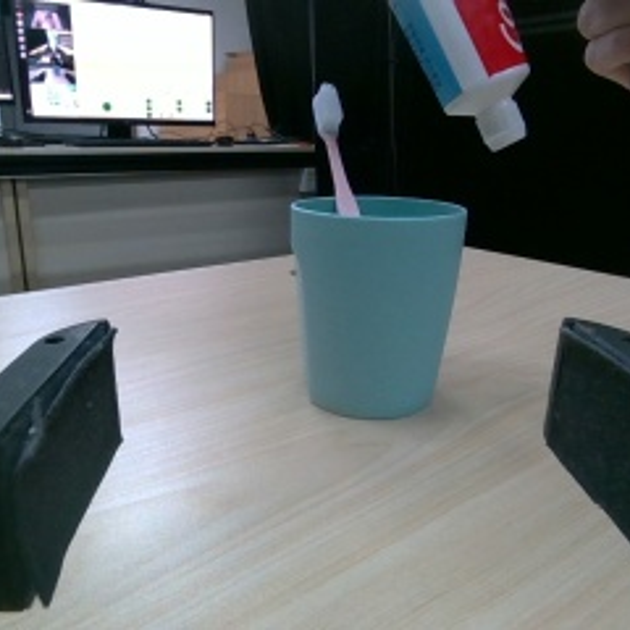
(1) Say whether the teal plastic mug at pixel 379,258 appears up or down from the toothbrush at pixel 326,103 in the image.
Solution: down
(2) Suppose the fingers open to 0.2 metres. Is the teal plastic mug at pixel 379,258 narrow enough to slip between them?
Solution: Yes.
